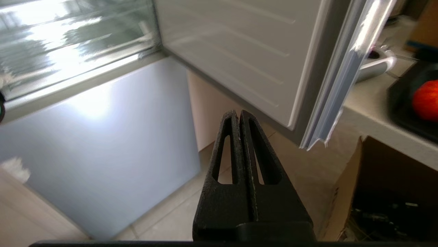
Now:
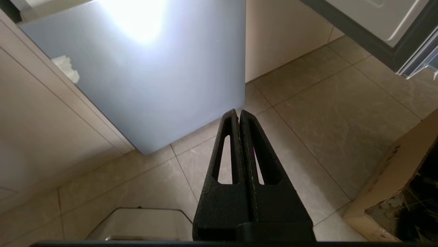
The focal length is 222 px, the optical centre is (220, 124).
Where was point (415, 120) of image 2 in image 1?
[345, 162]
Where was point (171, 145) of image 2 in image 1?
[131, 225]
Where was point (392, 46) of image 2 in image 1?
[291, 129]
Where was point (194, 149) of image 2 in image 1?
[157, 225]
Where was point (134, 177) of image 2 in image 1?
out of view
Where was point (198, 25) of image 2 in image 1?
[149, 112]
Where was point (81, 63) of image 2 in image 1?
[33, 161]
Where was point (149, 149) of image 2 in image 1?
[108, 234]
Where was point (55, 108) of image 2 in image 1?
out of view
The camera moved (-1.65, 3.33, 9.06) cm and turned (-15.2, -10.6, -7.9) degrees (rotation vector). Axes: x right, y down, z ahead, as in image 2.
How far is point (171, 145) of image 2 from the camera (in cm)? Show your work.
Match in image 1: (131, 225)
Lens distortion: small
Corrected for the turn = (131, 225) rotated by (15.2, 10.6, 7.9) degrees = (173, 148)
Disparity in y = 148 − 145 = 3 px, too small to triangulate
Depth ≈ 117.6 cm
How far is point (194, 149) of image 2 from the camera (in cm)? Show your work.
Match in image 1: (157, 225)
Lens distortion: small
Corrected for the turn = (157, 225) rotated by (15.2, 10.6, 7.9) degrees = (195, 152)
Disparity in y = 152 − 149 = 3 px, too small to triangulate
Depth ≈ 116.1 cm
